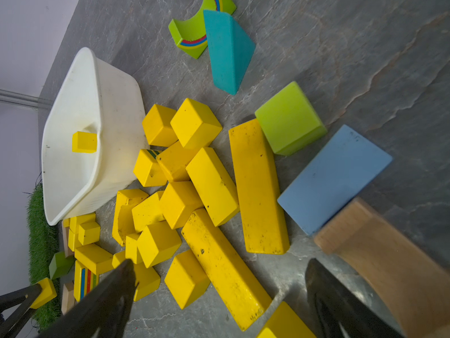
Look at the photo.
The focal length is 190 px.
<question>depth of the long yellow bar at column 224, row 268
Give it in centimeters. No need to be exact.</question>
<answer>Roughly 16 centimeters from the viewpoint.</answer>
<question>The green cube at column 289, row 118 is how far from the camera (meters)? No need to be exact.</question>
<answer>I'd estimate 0.11 meters.</answer>
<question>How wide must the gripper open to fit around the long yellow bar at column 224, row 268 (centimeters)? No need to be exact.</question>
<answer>I'd say 3 centimeters.</answer>
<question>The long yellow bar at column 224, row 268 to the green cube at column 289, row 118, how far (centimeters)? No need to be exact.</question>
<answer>roughly 12 centimeters</answer>
